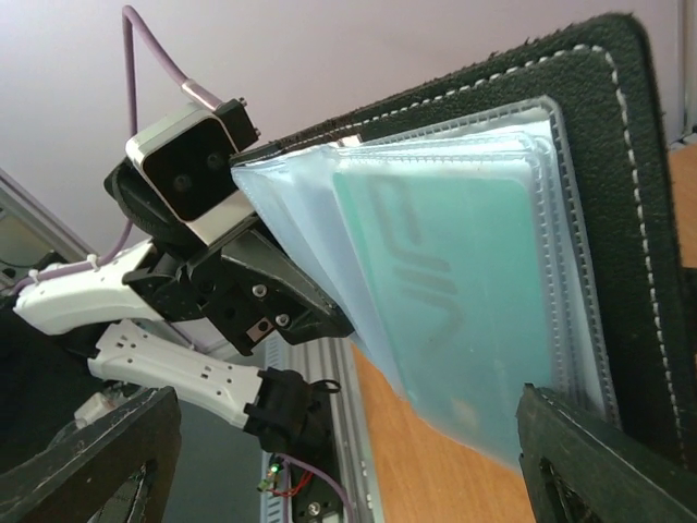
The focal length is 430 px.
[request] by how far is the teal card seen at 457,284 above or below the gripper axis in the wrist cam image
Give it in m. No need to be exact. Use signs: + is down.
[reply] -0.02
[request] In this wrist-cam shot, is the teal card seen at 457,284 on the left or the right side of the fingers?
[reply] right
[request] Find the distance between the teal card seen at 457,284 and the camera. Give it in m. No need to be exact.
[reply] 0.10
